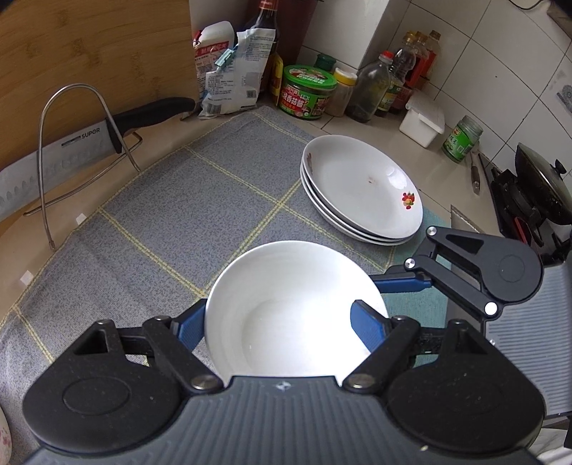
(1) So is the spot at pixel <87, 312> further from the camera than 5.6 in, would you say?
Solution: yes
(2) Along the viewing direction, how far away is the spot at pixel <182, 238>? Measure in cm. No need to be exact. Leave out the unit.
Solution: 27
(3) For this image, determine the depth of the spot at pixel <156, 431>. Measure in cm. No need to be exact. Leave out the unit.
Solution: 4
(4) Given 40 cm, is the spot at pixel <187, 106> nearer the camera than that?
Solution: yes
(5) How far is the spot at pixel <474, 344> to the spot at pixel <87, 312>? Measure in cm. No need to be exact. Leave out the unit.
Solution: 28
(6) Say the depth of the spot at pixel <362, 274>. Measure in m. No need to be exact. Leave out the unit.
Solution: 0.17
